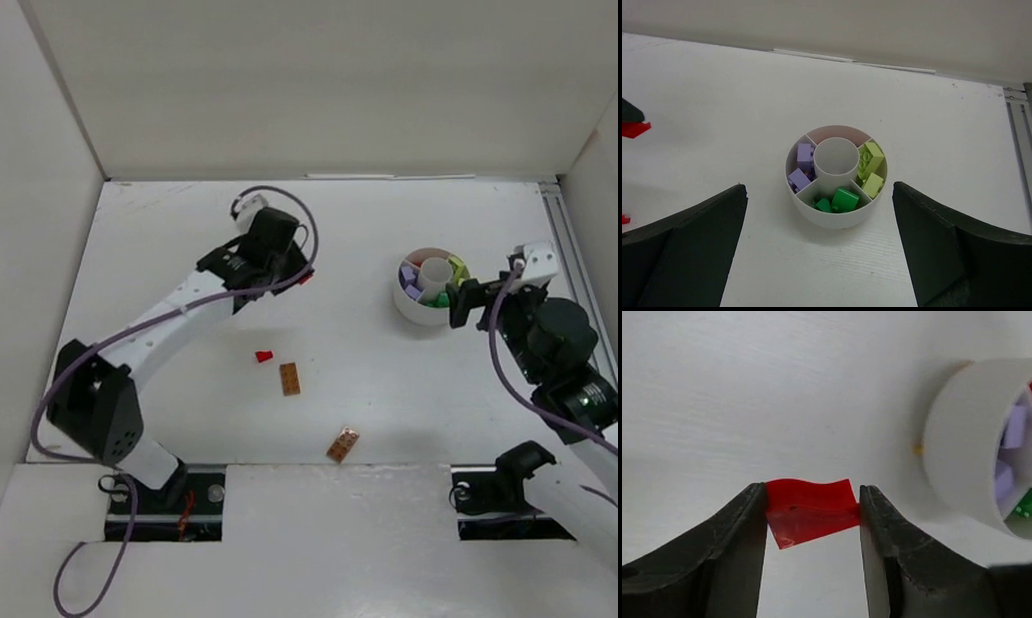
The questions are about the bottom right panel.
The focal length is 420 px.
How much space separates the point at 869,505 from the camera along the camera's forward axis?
120 mm

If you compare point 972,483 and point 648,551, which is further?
point 972,483

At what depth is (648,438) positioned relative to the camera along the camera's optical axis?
0.271 meters

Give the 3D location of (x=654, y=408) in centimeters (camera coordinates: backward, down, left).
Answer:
(-26.8, -3.6, 11.0)

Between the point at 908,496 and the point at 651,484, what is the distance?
8.85 inches

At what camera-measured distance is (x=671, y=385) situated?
270 mm

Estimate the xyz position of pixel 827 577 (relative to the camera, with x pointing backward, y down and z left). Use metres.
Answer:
(-0.372, 0.098, -0.001)

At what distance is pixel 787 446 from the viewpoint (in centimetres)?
32.2

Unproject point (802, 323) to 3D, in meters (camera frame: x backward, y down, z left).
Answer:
(-0.303, -0.103, 0.018)

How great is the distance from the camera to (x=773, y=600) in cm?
35.0

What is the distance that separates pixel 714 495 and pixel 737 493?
1.7cm

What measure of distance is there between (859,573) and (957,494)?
4.58 inches

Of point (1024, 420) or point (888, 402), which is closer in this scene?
point (1024, 420)

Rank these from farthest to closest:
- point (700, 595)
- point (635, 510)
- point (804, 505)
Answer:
point (635, 510)
point (804, 505)
point (700, 595)

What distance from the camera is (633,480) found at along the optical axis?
0.273m

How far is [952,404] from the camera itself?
333mm

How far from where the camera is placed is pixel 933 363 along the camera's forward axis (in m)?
0.373

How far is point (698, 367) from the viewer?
0.275 meters

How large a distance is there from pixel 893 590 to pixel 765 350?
25.2 centimetres

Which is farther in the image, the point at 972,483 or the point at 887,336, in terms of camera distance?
the point at 887,336

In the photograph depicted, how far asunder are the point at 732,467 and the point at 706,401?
0.167 feet

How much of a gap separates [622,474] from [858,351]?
0.633 feet

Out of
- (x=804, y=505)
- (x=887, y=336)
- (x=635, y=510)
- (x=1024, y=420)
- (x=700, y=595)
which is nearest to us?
(x=700, y=595)
